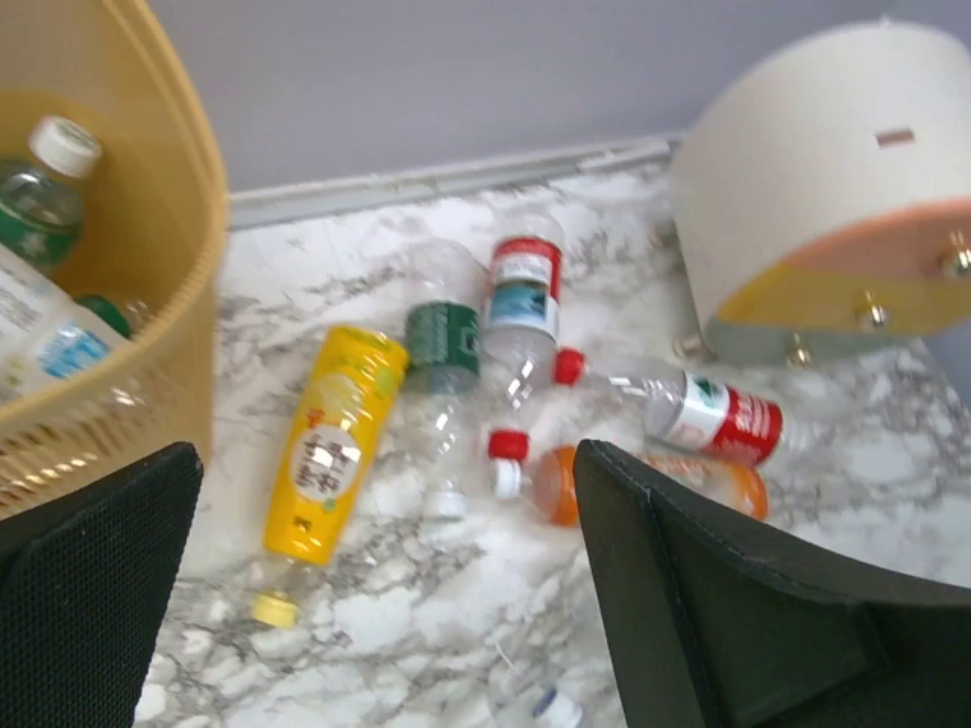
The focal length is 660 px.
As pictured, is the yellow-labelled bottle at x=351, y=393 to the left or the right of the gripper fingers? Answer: left
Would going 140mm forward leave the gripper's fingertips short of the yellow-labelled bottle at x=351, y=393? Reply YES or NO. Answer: YES.
